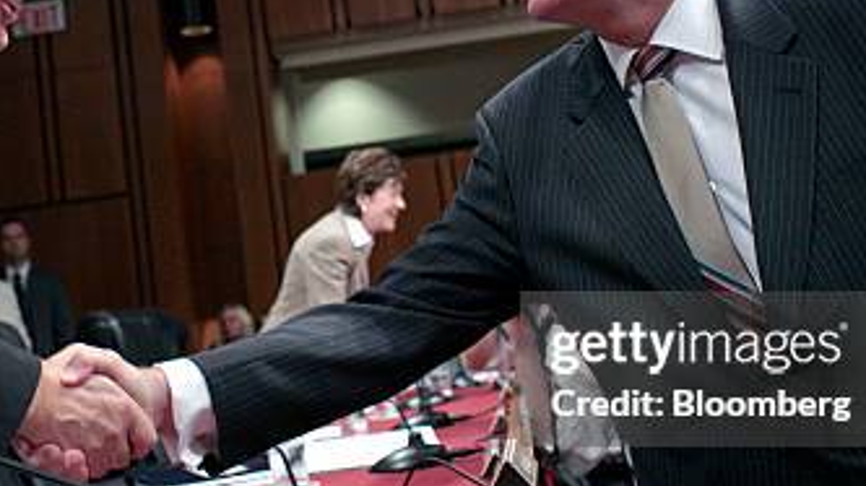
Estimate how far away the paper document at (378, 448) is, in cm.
265.6
